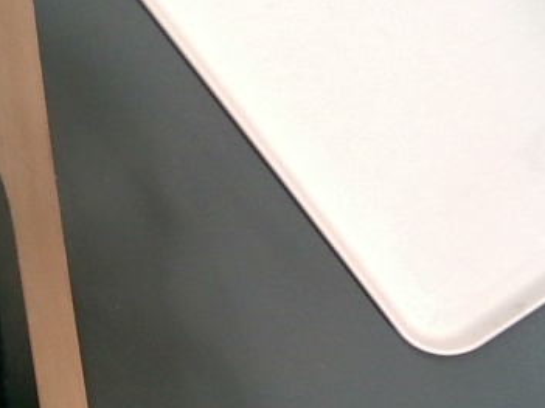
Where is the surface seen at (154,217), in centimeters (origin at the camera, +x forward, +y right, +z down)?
(40.2, -8.0, 1.0)

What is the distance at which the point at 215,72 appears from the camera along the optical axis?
15.29 inches

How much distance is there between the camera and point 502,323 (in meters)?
0.38

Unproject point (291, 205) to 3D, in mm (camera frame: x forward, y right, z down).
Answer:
(393, 12, 1)

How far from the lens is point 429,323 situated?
1.274 ft

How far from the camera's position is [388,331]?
0.39 meters

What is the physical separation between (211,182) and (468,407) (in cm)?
22.2

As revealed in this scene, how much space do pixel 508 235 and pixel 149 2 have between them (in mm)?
271

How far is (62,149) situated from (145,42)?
0.09 m

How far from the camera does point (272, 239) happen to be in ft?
1.30

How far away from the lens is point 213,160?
0.40m

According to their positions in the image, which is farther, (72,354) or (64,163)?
(64,163)

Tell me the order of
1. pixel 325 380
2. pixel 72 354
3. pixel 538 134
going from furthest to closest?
pixel 325 380, pixel 538 134, pixel 72 354

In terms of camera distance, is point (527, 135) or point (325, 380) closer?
point (527, 135)

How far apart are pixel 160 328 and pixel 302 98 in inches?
7.17

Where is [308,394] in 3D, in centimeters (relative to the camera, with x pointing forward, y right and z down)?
(40.1, 2.4, 12.9)

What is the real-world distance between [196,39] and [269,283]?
16.6 centimetres

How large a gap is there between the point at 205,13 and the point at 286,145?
100 millimetres

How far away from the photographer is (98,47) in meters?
0.40

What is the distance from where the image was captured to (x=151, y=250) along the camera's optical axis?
40.4cm

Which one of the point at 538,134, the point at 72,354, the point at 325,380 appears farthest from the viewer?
the point at 325,380

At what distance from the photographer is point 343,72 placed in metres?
0.38

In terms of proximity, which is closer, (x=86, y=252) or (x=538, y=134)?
(x=538, y=134)
